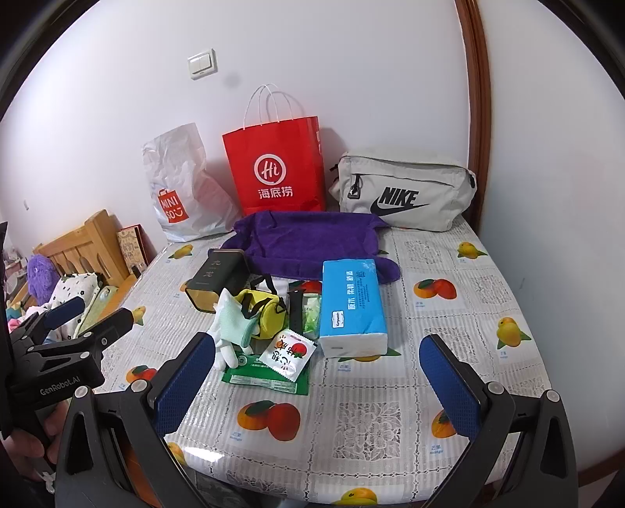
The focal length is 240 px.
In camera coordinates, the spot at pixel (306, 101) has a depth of 21.9 in.
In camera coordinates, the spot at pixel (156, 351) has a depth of 13.6 in.
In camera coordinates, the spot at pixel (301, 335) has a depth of 13.1 in.
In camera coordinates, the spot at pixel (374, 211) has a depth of 22.2 in.
